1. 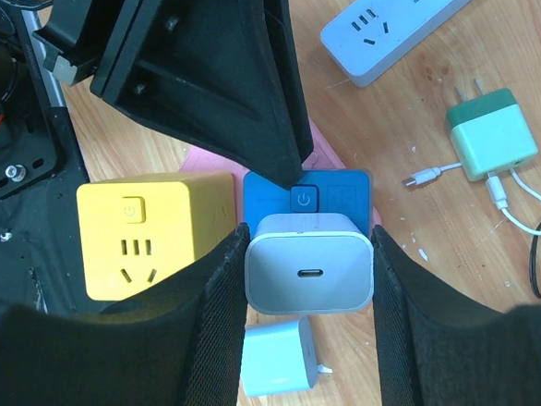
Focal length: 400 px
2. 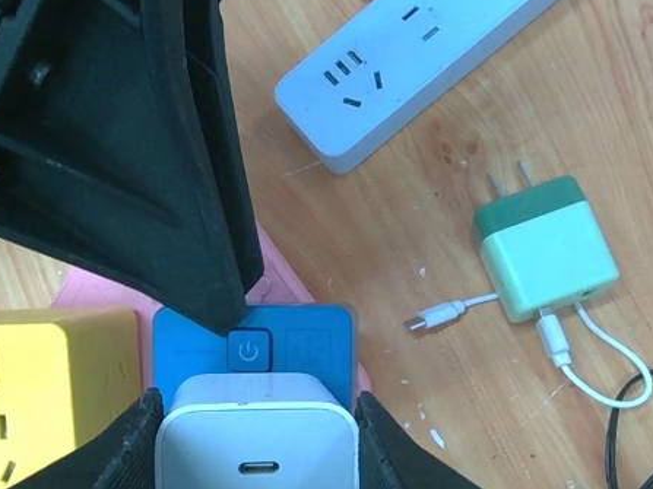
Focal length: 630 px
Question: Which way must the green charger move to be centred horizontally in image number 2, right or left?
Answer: Left

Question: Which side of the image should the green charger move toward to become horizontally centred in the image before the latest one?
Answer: Left

